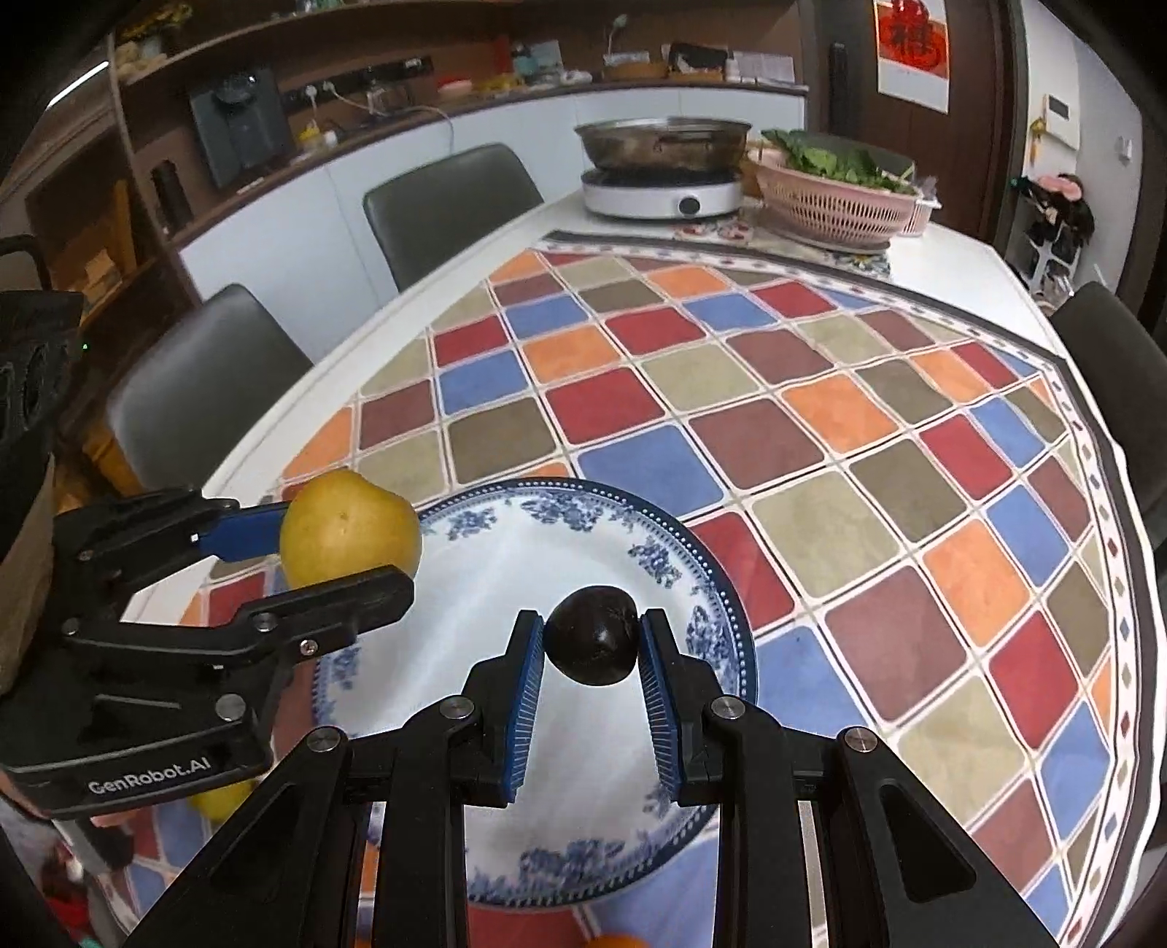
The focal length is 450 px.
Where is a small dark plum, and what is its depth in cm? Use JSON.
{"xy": [593, 630], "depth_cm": 11.1}
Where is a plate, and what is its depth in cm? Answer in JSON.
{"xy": [589, 824], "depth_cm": 14.7}
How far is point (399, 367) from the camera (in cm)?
37.8
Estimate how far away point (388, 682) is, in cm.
19.6
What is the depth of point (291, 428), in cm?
35.4
